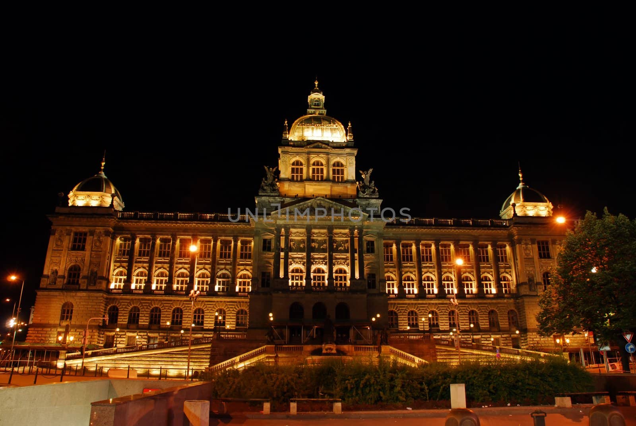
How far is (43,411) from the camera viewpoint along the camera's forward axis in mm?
17078

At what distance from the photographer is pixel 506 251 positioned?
7025 centimetres

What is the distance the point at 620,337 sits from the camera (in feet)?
127

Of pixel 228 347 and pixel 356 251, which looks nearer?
pixel 228 347

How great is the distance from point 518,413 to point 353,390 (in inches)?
300

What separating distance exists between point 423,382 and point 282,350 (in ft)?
73.6

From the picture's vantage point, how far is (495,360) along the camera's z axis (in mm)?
29109

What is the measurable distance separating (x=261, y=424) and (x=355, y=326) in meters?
35.6

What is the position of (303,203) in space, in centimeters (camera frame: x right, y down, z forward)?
(-194, -119, 6544)

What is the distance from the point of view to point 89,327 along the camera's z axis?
200ft

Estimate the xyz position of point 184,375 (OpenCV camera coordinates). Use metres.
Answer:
(-11.67, 14.23, 43.97)

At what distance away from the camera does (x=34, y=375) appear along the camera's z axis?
35.2 m

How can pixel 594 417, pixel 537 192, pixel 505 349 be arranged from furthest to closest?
pixel 537 192 → pixel 505 349 → pixel 594 417

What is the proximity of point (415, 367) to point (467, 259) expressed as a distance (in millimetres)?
45232

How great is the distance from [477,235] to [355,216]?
1819cm

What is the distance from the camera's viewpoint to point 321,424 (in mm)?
20672

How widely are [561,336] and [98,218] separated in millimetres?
59523

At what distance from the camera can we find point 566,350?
2275 inches

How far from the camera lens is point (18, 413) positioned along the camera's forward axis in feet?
53.0

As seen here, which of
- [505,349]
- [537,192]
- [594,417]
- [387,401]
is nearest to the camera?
[594,417]

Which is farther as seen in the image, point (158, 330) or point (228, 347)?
point (158, 330)

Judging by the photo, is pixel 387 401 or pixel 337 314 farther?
pixel 337 314

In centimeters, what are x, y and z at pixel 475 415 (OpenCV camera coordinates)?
(430, 552, 1373)
